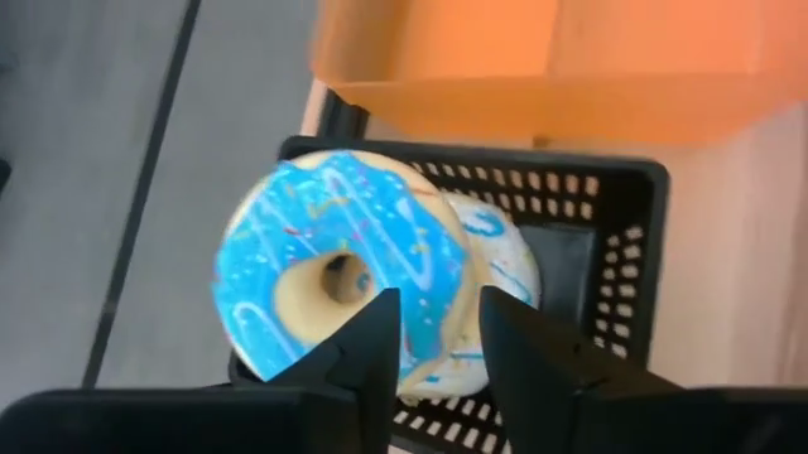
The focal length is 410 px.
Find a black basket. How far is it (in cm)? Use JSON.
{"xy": [582, 202], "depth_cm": 16.2}
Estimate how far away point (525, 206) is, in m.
0.178
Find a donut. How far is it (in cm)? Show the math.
Location: (344, 207)
Endpoints: (216, 257), (474, 279)
Span in pixels = √((474 − 216)² + (279 − 257)²) = 259 px
Actual span ≈ 7.9 cm
Depth = focal length × actual span / span in pixels = 410 × 7.9 / 259 = 12.5 cm
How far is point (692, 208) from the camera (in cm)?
17.3
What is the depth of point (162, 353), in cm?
138.9
